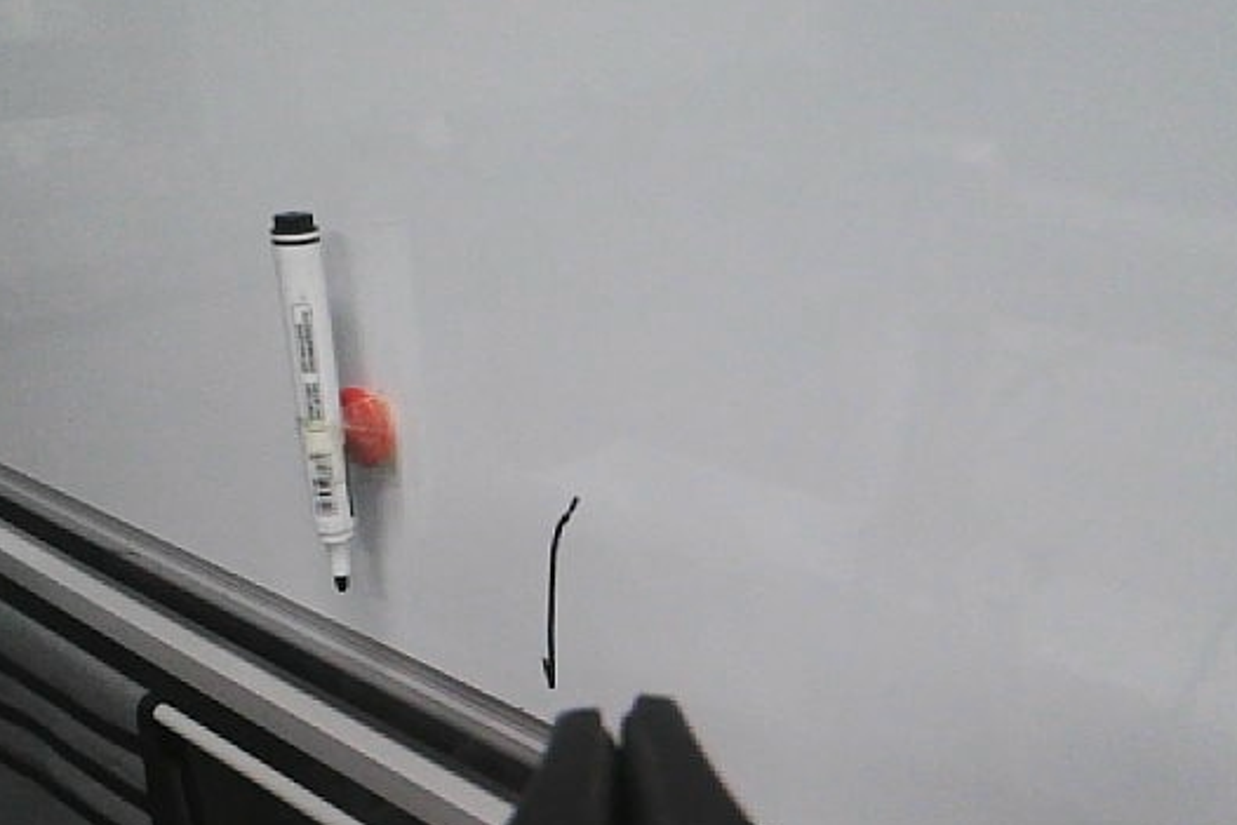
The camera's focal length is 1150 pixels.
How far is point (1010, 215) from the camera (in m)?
0.253
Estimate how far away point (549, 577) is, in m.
0.382
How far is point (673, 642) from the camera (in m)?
0.357
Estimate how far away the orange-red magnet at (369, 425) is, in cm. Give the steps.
True size: about 2.8 cm
Endpoints: (365, 389), (374, 466)
Size in the image = sqrt((374 - 365)^2 + (466 - 389)^2) = 78 px
Distance = focal length * true size / size in the image = 1150 * 2.8 / 78 = 41.3 cm
